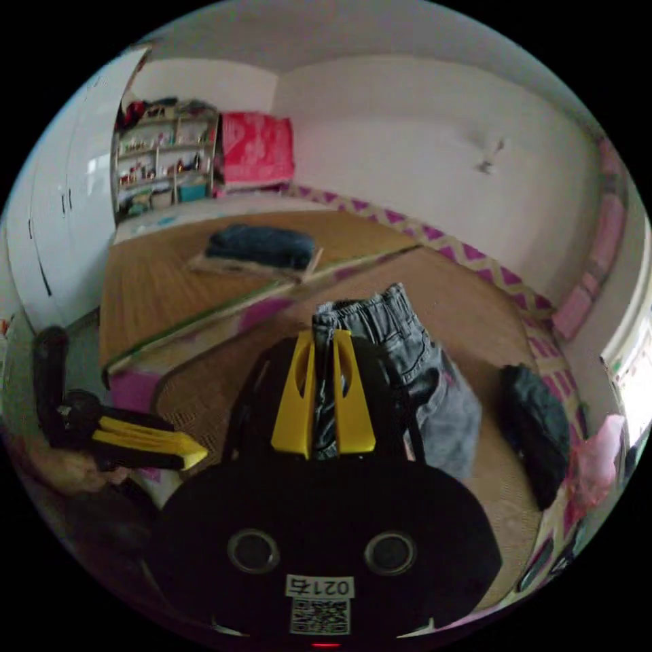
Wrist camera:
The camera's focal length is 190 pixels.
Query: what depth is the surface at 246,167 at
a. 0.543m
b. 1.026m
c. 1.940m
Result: c. 1.940m
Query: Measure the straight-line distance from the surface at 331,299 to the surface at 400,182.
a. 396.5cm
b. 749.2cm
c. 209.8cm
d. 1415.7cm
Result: c. 209.8cm
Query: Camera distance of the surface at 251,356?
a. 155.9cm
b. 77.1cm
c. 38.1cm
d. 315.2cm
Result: c. 38.1cm
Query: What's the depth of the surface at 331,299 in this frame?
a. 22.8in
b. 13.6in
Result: a. 22.8in
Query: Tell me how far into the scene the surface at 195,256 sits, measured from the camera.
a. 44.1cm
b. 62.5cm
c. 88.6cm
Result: b. 62.5cm
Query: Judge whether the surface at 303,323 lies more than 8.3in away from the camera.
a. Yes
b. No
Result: a. Yes
